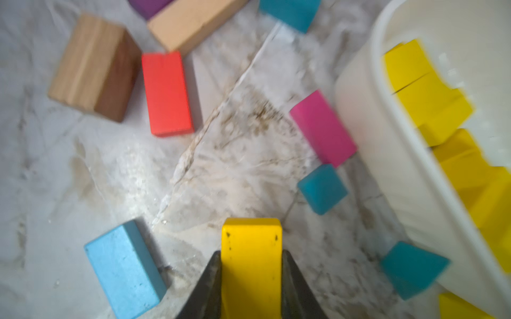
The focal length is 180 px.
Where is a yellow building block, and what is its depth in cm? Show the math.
Pixel: (251, 254)
Opposite edges: (222, 268), (281, 268)
Span in the image = 281 - 222 = 59 px
Physical span ≈ 2.7 cm
Depth = focal length * physical span / span in the image = 180 * 2.7 / 59 = 8.2 cm
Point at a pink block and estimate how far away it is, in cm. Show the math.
Pixel: (327, 135)
Opposite edges: (303, 100), (344, 161)
Span in the image = sqrt((344 - 303)^2 + (161 - 100)^2) = 73 px
Physical span ≈ 5.9 cm
Depth = focal length * physical span / span in the image = 180 * 5.9 / 73 = 14.5 cm
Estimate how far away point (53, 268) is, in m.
0.129
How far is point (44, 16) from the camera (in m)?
0.144
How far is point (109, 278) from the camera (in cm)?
12.1
